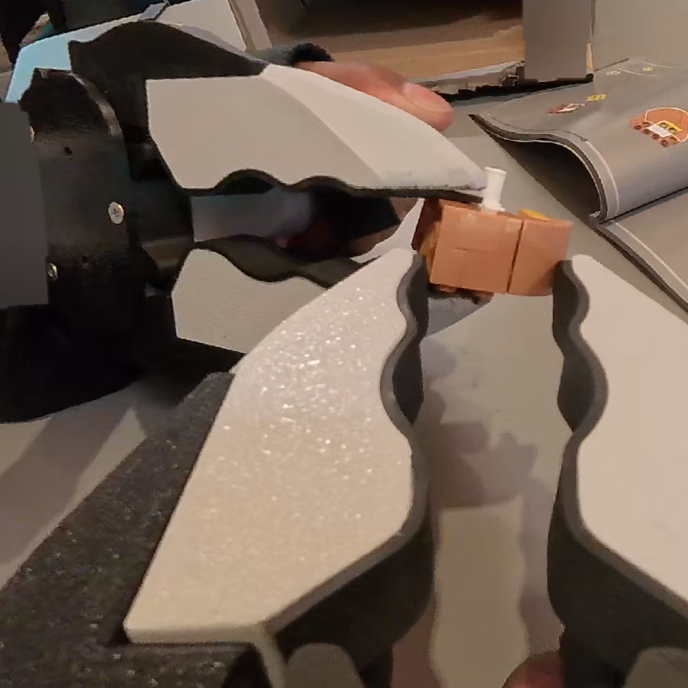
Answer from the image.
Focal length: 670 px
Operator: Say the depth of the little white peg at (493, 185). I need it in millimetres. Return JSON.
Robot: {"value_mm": 134}
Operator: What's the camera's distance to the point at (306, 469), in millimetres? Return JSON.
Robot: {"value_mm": 83}
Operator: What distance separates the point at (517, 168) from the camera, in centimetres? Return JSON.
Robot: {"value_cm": 35.8}
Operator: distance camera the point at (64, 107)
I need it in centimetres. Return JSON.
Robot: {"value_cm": 19.6}
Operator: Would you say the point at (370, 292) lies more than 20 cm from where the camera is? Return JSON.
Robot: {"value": false}
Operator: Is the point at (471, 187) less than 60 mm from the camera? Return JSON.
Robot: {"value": false}
